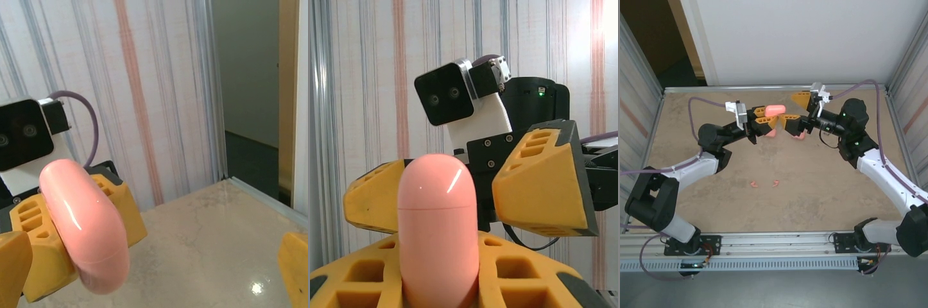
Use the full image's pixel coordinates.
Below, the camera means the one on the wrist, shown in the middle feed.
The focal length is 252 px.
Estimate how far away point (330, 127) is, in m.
0.790
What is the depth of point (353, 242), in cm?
80.5
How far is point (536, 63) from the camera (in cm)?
65.9
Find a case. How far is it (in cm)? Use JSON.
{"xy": [438, 231], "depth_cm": 6.0}
